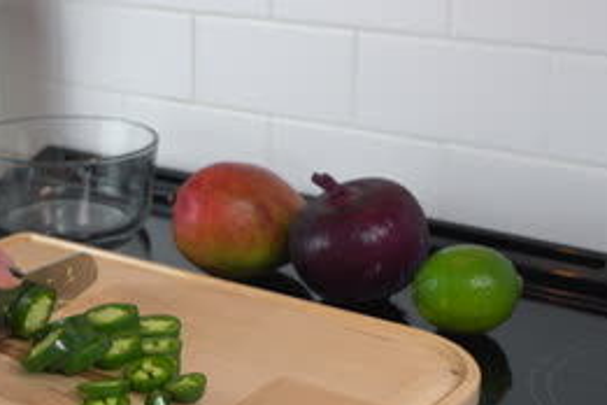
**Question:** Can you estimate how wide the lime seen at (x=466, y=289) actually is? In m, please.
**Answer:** From the image, the width of the lime seen at (x=466, y=289) is estimated at 0.051 m.

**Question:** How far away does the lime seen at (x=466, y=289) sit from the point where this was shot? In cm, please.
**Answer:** The z-distance from the camera to the lime seen at (x=466, y=289) is 110.2 cm.

